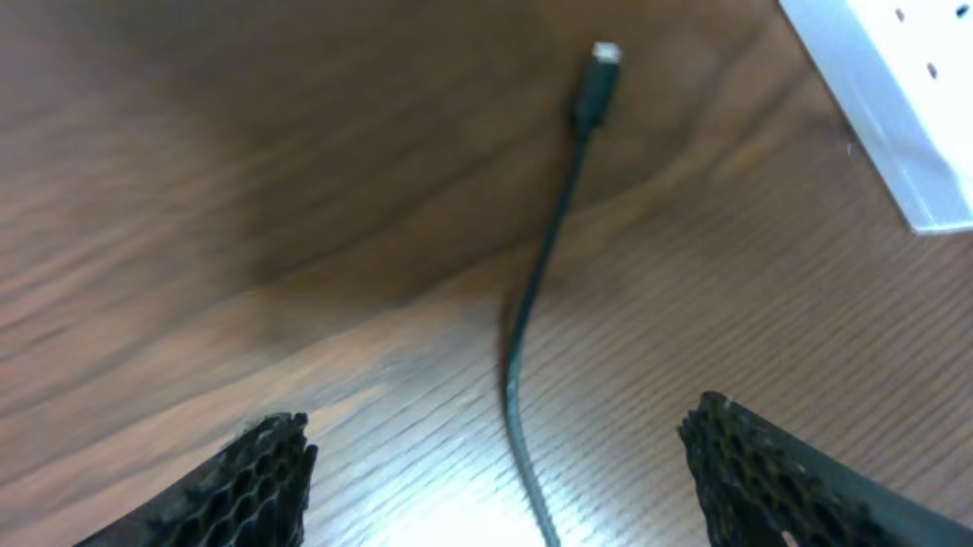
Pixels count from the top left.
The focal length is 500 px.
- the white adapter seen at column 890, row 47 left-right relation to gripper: Right.
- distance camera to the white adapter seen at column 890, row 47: 17 cm.
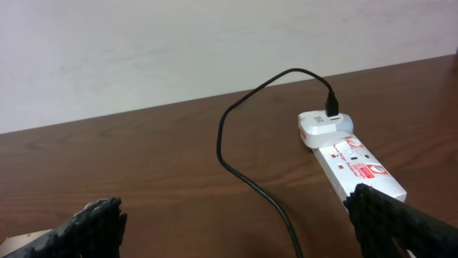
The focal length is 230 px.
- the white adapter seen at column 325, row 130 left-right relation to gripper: Right.
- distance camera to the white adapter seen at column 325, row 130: 32 cm.
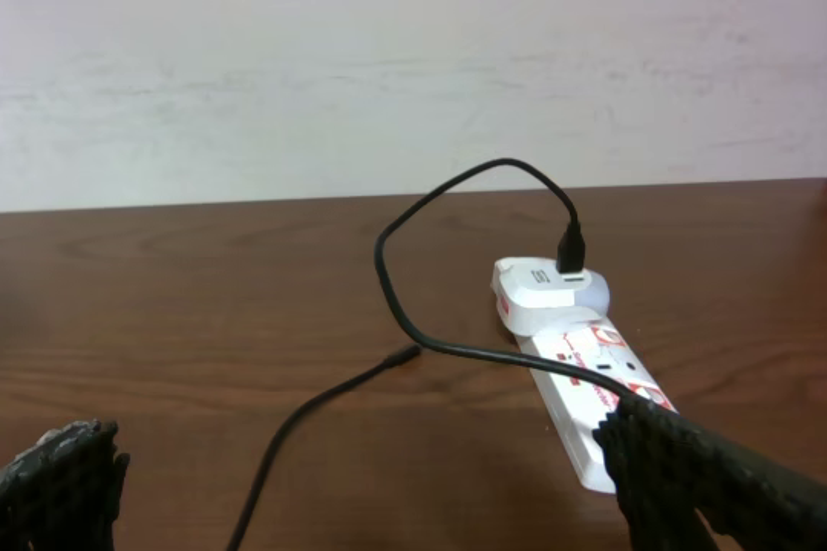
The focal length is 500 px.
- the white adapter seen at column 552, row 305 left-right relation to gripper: Right.
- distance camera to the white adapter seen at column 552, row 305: 33 cm.
